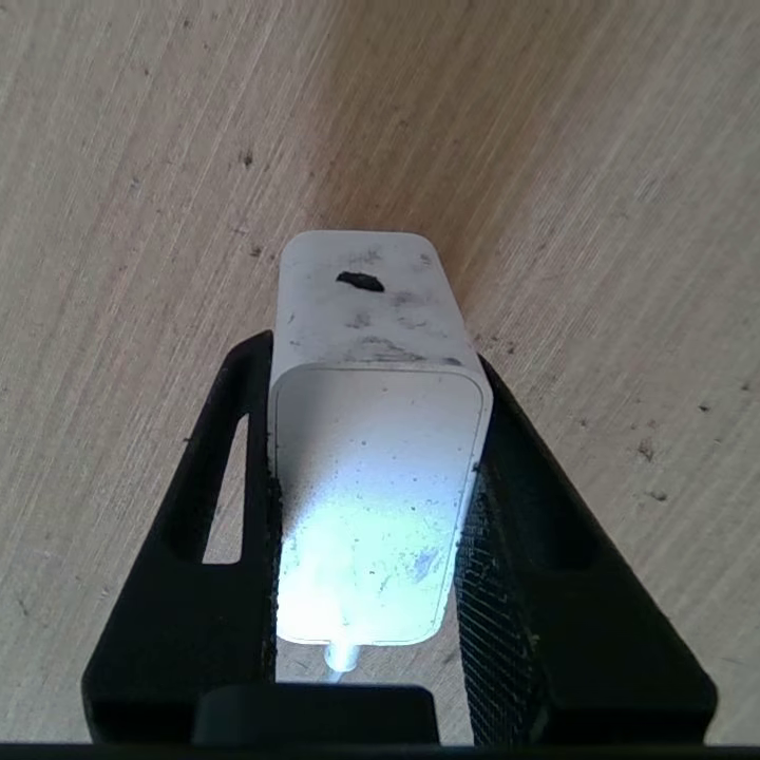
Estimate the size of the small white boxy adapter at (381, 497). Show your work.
True size ~ 7.1 cm
Edge pixels: (381, 232), (381, 644)
Size in the image = 644 - 232 = 412 px
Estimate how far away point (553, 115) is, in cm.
12.9
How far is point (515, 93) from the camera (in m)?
0.13
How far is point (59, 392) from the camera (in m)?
0.16
